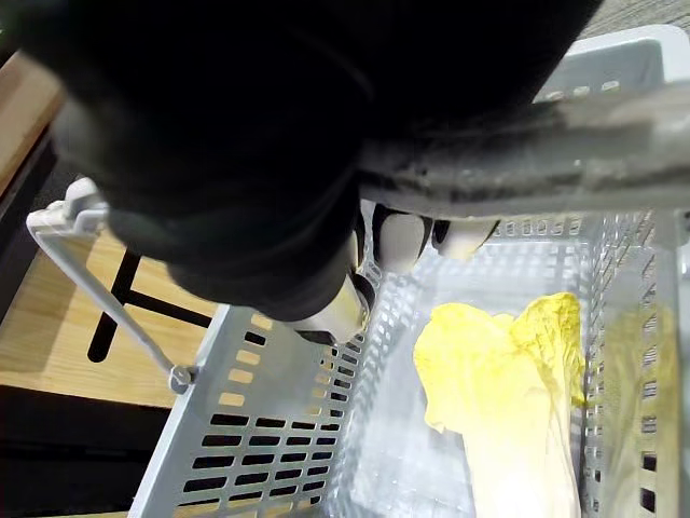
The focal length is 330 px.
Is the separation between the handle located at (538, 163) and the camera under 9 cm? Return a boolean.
True
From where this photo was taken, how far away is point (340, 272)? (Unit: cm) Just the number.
7.7
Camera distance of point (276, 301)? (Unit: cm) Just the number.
7.5
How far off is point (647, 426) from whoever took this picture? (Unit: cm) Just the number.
12.2
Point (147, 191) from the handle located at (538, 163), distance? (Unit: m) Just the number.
0.060
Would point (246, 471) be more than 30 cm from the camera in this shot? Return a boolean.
False
